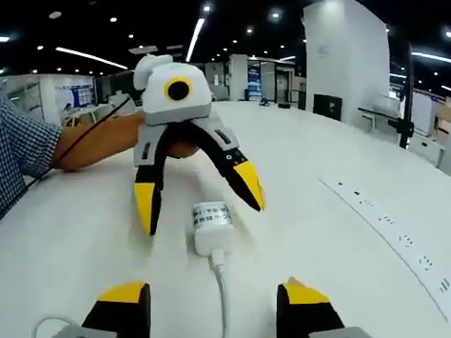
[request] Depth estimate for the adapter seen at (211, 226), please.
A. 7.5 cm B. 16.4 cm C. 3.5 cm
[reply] B
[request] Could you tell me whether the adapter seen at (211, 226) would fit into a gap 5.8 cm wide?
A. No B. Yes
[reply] B
